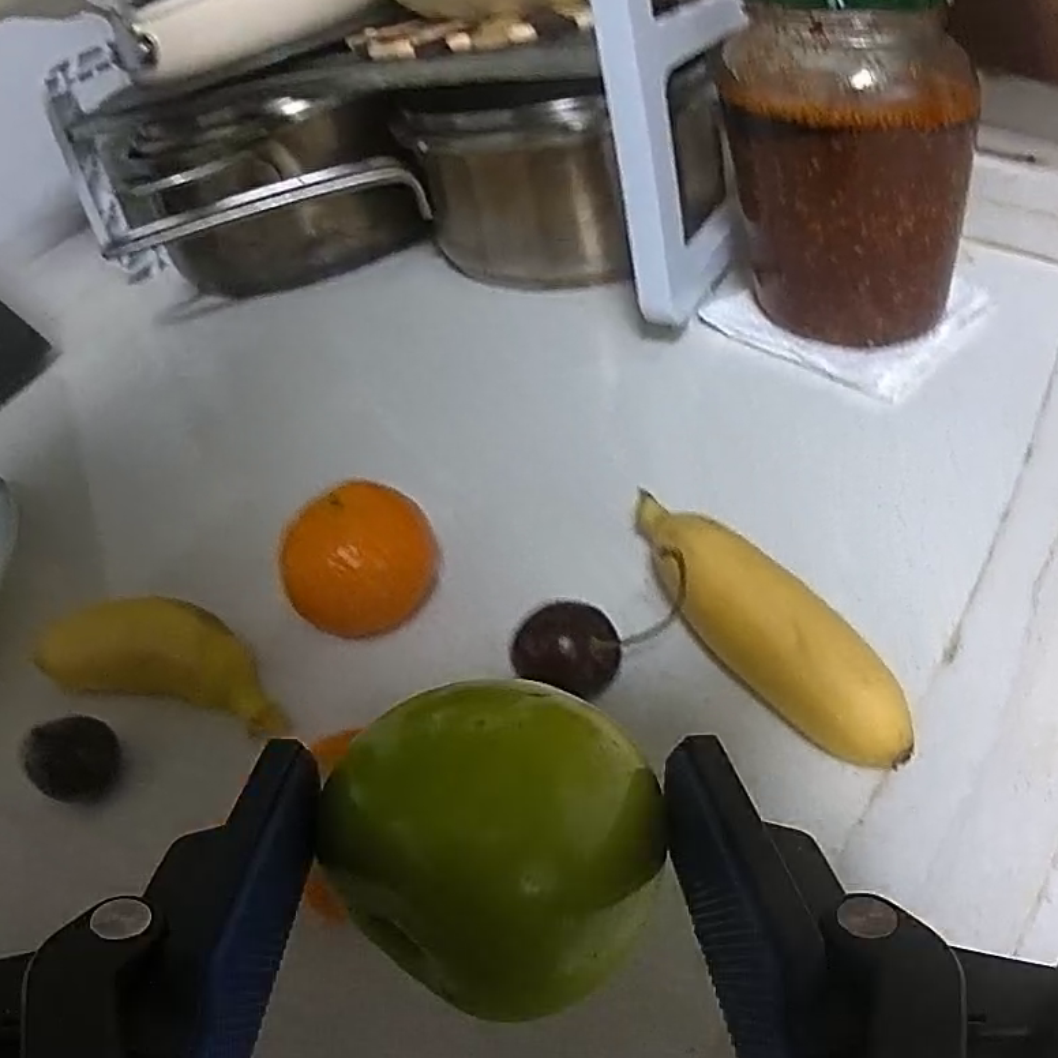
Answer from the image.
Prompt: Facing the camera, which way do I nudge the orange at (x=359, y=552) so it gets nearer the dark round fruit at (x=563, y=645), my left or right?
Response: left

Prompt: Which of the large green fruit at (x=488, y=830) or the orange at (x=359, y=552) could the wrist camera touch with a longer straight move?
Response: the orange

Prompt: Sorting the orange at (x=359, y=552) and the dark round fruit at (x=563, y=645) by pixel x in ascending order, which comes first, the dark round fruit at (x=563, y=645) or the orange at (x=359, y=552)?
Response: the orange

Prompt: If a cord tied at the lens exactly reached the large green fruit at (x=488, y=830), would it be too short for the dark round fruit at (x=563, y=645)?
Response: yes

